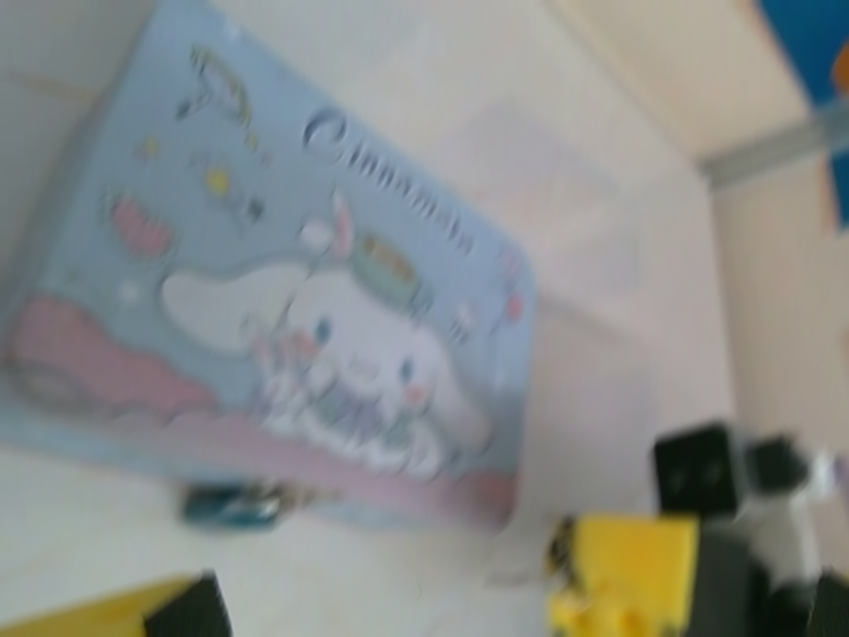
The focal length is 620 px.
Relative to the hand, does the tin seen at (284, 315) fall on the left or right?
left

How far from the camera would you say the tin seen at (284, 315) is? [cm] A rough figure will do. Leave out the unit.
18

